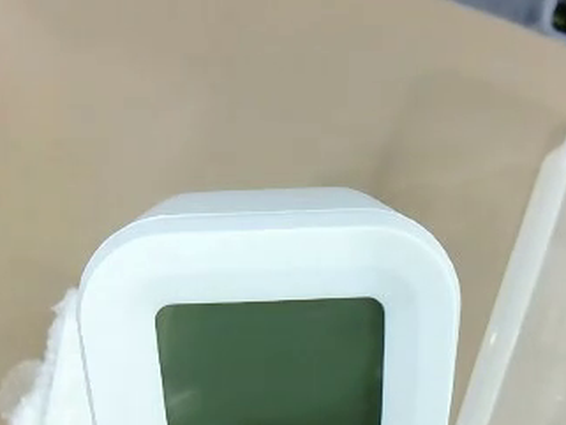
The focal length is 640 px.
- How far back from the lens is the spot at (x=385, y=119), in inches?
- about 20.4 in
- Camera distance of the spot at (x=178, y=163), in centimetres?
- about 51.7 cm
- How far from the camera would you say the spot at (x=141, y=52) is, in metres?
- about 0.518 m
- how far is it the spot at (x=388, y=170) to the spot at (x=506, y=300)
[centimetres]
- about 14.1 cm
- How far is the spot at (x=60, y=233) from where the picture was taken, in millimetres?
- about 515 mm
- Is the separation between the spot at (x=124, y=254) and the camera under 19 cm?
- yes
